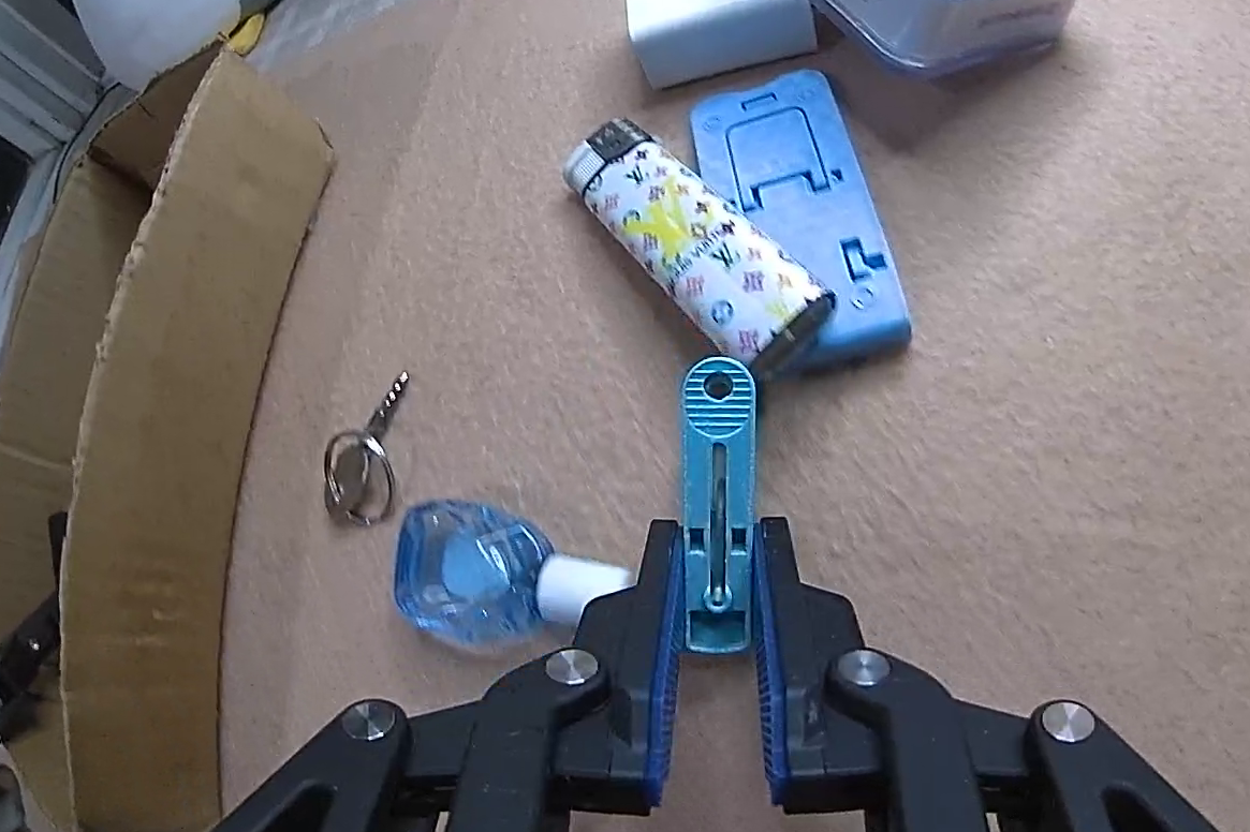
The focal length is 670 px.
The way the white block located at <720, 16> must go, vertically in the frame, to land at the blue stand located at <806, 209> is down.
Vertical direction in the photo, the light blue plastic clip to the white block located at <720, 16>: up.
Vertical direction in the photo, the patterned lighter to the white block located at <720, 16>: up.
